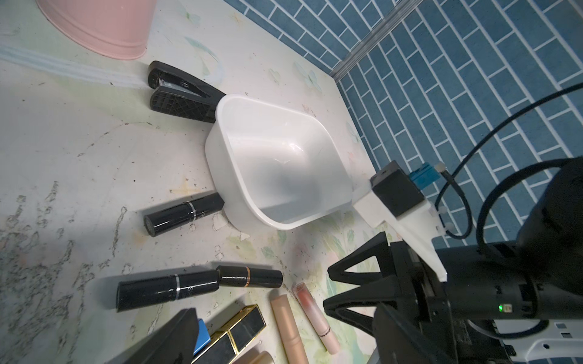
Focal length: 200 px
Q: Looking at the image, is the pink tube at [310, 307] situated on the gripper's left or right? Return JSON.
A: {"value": "right"}
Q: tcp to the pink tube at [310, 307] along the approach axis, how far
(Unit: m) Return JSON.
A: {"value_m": 0.112}
